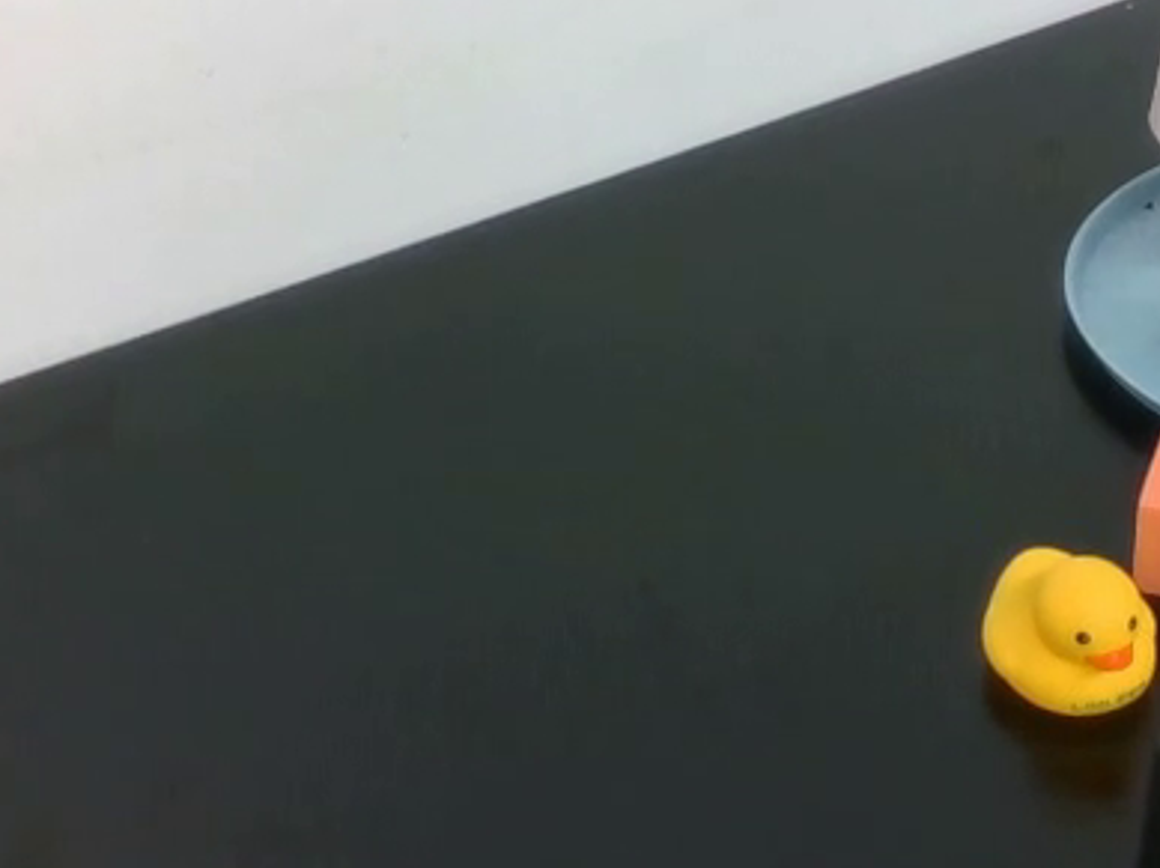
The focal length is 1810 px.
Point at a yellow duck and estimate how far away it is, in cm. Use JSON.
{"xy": [1069, 621], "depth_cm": 49.8}
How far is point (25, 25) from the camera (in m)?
0.62
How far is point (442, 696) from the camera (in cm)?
53.7
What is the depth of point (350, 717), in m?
0.54
